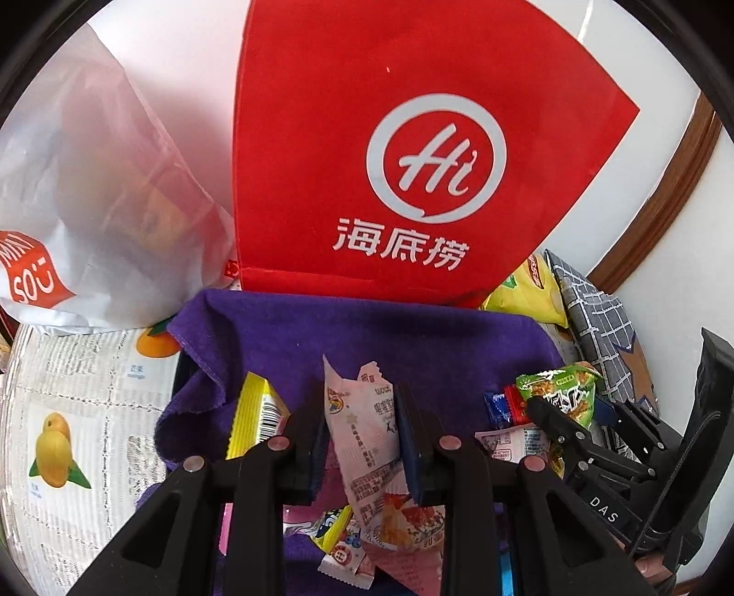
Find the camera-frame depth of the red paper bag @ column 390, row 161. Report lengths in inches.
Approx. 5.3 inches.
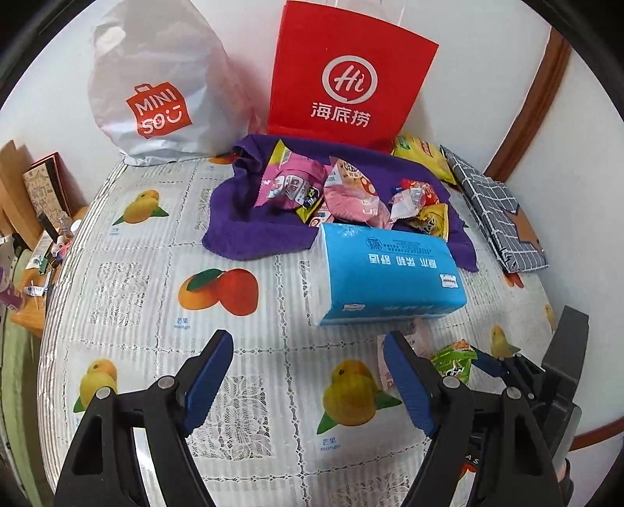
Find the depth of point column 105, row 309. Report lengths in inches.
Approx. 7.3 inches.
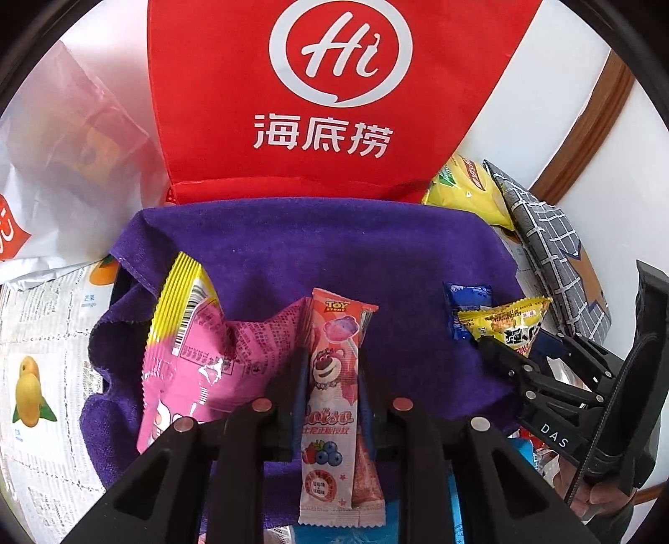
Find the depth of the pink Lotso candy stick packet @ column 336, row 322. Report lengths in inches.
Approx. 4.6 inches.
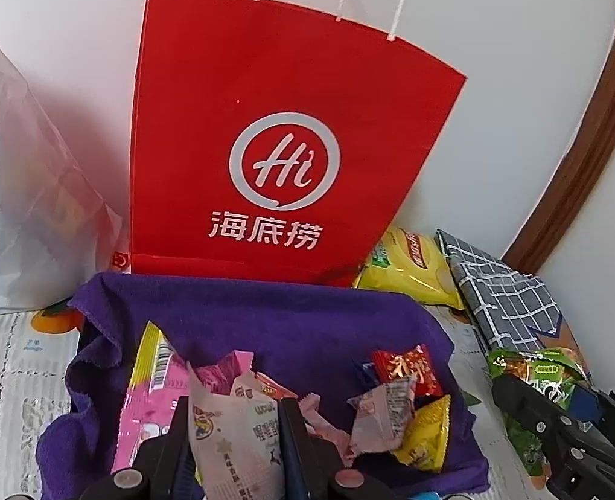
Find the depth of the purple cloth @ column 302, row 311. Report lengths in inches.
Approx. 14.2 inches.
